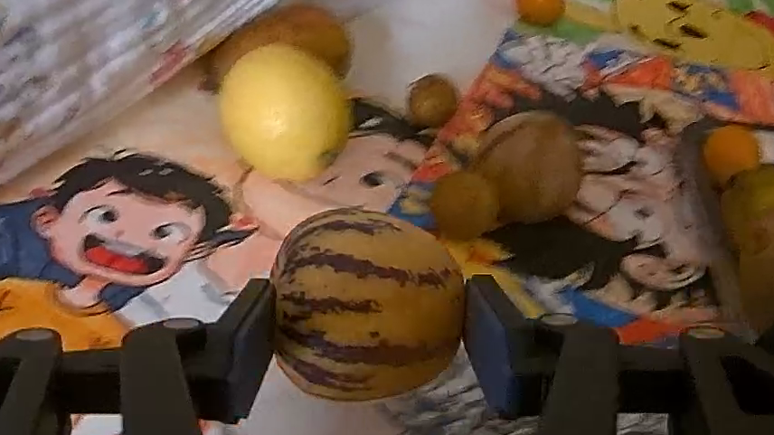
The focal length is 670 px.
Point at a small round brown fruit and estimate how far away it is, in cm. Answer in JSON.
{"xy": [466, 202], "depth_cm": 26.1}
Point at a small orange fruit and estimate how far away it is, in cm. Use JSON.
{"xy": [732, 150], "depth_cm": 30.5}
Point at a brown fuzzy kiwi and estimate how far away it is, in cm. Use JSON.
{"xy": [532, 165], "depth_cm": 26.7}
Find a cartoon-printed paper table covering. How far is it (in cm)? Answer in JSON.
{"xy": [21, 281], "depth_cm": 22.0}
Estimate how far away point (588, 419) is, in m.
0.072
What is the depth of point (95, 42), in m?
0.237
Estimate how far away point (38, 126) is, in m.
0.227
